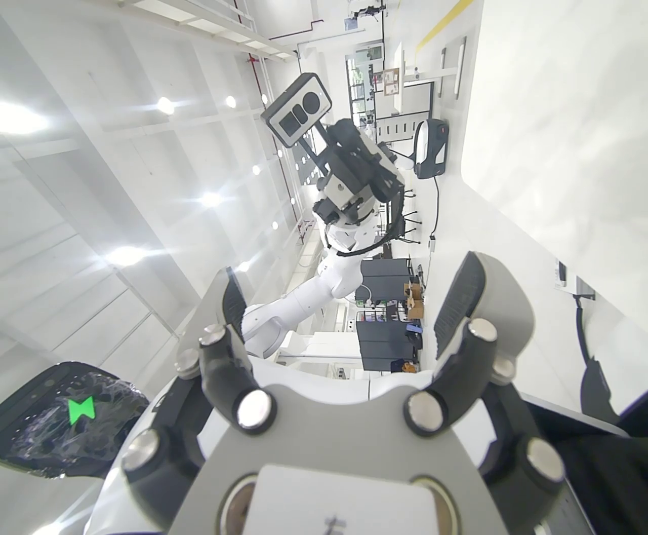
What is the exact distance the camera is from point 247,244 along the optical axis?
6144 mm

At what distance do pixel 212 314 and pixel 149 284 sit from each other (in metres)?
5.715

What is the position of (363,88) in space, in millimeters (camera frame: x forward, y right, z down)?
(5956, 538, -4278)

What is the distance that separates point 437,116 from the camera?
2.894 meters

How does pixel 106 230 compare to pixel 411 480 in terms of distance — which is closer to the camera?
pixel 411 480

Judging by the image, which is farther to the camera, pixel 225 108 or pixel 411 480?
pixel 225 108

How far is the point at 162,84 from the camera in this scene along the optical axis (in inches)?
171.23

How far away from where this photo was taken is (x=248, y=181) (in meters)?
6.247

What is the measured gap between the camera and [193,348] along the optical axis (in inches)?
3.26

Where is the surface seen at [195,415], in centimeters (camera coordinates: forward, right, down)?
(7.2, -4.7, 5.2)

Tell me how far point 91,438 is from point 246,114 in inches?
289.37

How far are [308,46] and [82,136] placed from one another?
529.6 cm

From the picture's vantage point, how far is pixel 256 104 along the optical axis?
653.8cm

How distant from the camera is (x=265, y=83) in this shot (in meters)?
6.625

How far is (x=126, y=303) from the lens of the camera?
160.43 inches

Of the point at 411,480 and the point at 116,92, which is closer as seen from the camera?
the point at 411,480

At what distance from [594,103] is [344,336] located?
20.802 ft

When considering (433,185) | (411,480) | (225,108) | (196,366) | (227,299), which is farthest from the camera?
(225,108)

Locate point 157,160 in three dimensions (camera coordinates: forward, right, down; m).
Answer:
(4.271, -3.524, -1.688)

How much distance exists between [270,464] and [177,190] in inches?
227.14

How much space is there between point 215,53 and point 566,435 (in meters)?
7.766

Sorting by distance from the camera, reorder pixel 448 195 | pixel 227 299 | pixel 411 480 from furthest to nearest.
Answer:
pixel 448 195 > pixel 227 299 > pixel 411 480

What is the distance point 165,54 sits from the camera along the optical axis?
4372 millimetres
